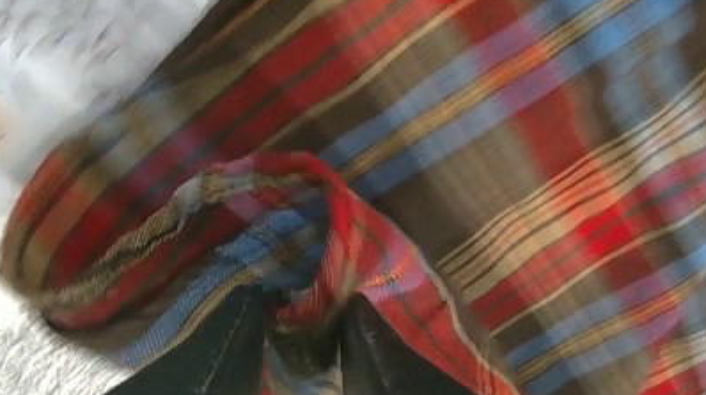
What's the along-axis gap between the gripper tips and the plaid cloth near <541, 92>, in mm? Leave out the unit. 65
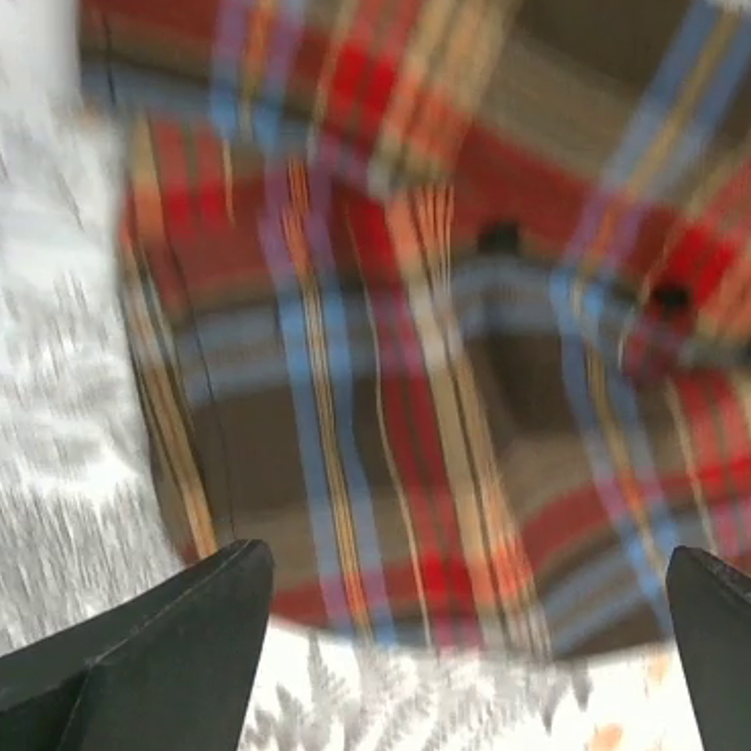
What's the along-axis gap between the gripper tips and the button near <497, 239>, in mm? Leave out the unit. 129
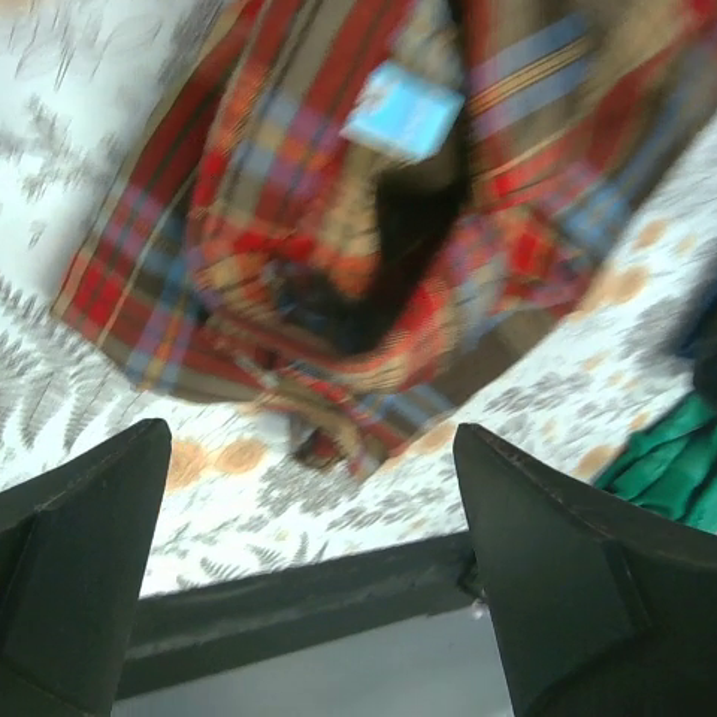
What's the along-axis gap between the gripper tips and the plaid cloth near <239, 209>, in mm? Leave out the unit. 67
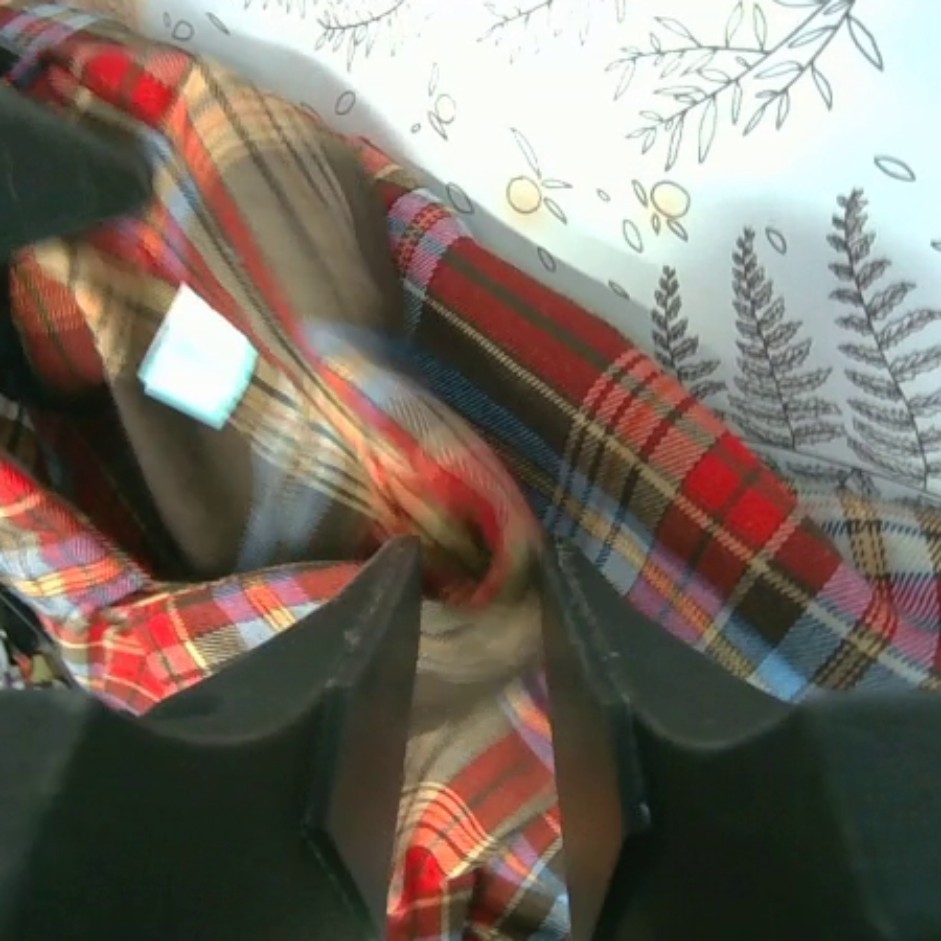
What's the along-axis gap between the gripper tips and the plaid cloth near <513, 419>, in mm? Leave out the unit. 27
